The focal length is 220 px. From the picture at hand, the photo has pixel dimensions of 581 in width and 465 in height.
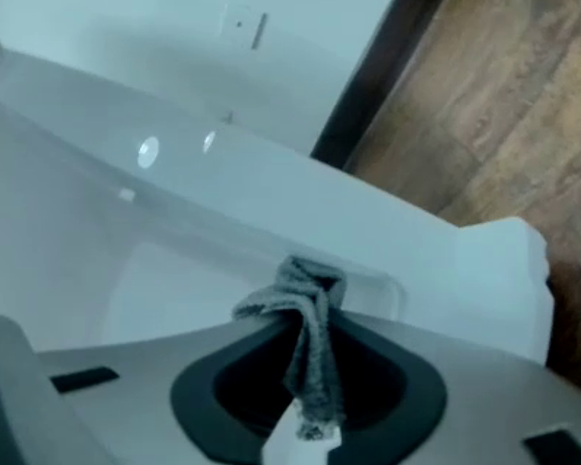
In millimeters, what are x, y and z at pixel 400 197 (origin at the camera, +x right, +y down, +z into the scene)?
(153, -46, 279)

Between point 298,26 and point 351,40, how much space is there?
0.119 metres

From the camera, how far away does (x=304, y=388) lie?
0.322 feet

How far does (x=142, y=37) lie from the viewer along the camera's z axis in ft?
1.291

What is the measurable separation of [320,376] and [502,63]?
31.0 centimetres

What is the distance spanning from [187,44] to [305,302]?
0.632 metres

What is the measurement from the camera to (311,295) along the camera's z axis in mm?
106

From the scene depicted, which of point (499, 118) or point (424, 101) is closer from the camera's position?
point (499, 118)

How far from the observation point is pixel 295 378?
10.0 cm

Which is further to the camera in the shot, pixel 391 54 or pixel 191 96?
pixel 191 96

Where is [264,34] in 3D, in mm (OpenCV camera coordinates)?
(-71, -432, 371)

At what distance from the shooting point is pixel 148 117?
9.0cm

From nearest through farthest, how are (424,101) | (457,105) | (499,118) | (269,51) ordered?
(499,118) < (457,105) < (424,101) < (269,51)

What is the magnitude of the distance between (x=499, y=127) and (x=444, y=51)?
0.218m

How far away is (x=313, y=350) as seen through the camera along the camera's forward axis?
0.098 meters

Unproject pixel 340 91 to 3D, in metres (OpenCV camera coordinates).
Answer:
(0.114, -0.333, 0.443)

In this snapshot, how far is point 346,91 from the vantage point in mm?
429

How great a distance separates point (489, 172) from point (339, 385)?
19.8 centimetres

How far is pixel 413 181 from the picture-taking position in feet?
0.839

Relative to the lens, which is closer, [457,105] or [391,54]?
[457,105]

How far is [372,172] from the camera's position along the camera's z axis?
38.9cm

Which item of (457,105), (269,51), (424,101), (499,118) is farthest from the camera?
(269,51)

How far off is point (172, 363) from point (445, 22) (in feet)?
1.729
